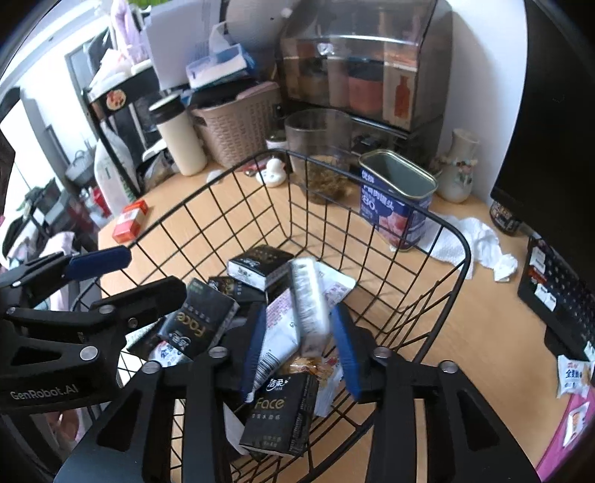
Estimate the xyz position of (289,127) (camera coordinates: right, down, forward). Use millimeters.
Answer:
(-8, -144, 243)

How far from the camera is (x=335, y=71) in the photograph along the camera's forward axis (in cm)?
23.4

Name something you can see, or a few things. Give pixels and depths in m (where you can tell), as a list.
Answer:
- black wire basket [428,216]
- black tissue pack [261,265]: 0.222 m
- snack packet [573,375]
- red box [130,221]: 0.343 m
- crumpled tissue [480,245]: 0.236 m

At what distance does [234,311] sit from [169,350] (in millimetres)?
80

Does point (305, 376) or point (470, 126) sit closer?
point (305, 376)

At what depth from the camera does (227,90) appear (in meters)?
0.31

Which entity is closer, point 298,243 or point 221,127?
point 298,243

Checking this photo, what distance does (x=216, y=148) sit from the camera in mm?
386

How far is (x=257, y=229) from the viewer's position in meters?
0.31

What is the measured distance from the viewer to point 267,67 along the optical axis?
315mm

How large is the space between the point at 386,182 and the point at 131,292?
229 mm

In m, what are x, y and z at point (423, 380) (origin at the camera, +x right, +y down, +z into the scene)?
(0.045, 0.047, 0.063)

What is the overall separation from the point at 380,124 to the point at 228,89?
25.5 centimetres

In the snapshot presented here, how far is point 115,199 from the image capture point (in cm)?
41.9

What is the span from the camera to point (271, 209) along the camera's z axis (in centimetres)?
33.4

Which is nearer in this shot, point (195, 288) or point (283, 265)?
point (195, 288)

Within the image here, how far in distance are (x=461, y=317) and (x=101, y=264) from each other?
34.0 cm

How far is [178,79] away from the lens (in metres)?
0.28
